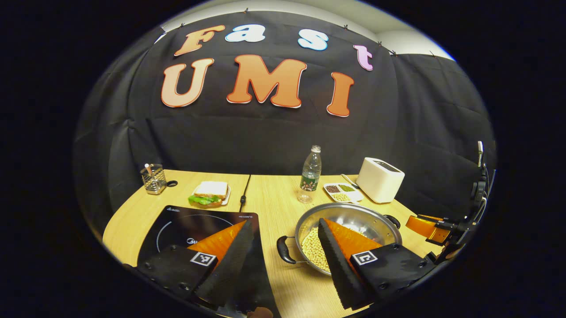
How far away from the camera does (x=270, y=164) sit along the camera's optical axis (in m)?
0.70

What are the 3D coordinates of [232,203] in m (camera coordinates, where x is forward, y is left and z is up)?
(0.446, 0.171, -0.168)

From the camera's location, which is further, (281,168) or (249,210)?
(281,168)

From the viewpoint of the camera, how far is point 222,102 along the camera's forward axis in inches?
22.39

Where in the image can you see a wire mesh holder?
(153, 178)

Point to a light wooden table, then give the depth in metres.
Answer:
[274,194], 0.530 metres

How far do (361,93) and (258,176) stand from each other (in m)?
0.73

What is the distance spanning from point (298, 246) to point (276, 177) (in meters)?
0.48

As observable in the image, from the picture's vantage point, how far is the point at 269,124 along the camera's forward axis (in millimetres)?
623

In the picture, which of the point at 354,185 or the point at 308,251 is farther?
the point at 354,185

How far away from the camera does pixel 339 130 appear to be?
2.140 ft

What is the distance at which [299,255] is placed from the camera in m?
0.24

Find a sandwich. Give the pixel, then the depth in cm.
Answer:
(210, 193), 41.1 cm

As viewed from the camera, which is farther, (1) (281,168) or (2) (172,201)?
(1) (281,168)

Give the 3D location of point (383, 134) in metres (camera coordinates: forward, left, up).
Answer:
(0.656, -0.581, 0.167)

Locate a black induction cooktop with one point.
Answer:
[185, 225]

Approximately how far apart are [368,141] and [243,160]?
679 mm

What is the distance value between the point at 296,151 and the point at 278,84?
0.37 meters

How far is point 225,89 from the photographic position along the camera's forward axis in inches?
21.46

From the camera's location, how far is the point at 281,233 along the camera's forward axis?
334 mm

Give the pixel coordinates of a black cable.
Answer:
[243,200]

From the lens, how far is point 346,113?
0.64 metres
